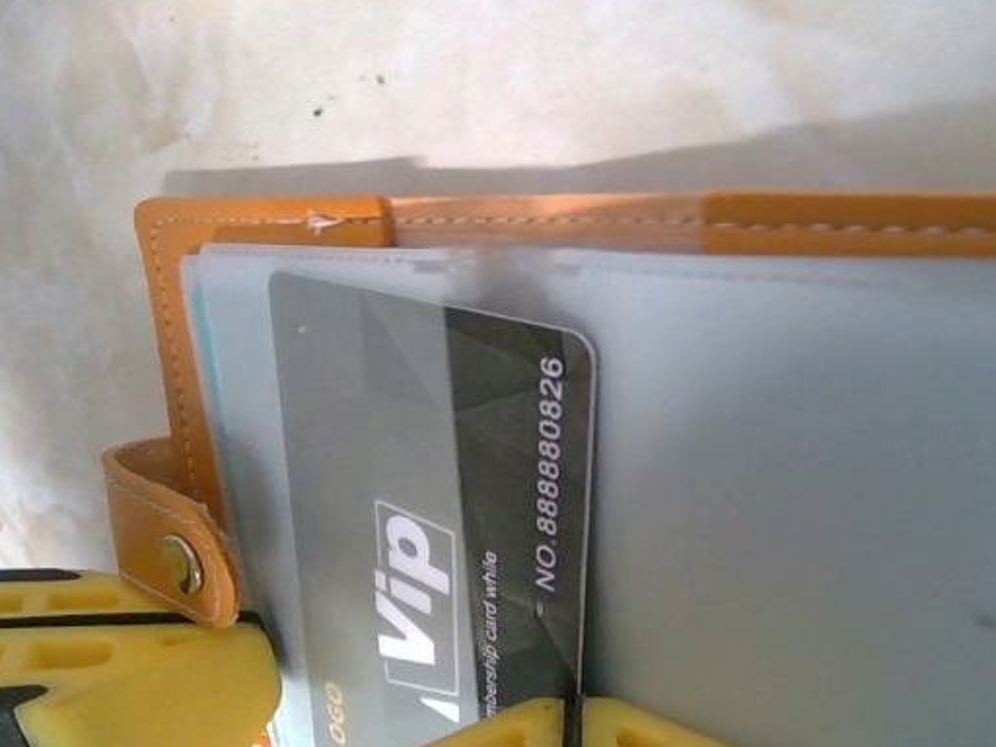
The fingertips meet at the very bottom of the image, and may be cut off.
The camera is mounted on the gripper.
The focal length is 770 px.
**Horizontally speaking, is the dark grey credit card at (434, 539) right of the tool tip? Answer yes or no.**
No.

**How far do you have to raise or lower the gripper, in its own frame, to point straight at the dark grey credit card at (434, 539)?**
Up by 2.0 cm.

